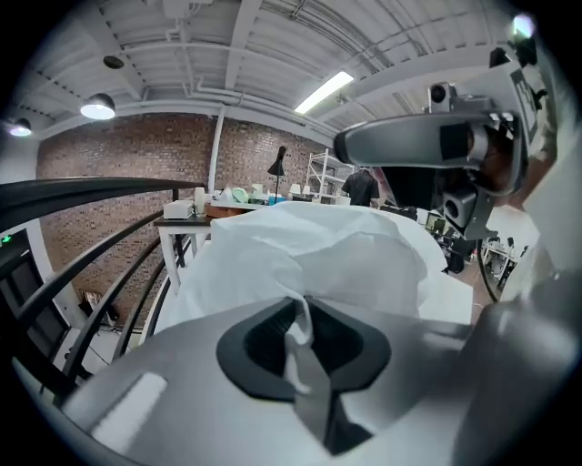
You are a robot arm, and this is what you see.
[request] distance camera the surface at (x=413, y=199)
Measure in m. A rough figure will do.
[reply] 0.1 m.
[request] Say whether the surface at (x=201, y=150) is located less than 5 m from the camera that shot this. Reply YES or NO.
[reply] YES.
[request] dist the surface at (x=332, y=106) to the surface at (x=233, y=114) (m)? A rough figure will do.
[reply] 1.9 m.
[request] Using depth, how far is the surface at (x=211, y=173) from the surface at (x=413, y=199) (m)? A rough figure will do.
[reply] 2.9 m.
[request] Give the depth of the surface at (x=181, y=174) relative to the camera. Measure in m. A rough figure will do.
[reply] 2.1 m.
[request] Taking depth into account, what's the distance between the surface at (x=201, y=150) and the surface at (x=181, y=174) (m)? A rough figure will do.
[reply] 0.6 m.
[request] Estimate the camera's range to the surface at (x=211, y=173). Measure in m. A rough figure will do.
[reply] 2.3 m.
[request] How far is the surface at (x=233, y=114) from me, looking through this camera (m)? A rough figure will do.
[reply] 2.2 m.
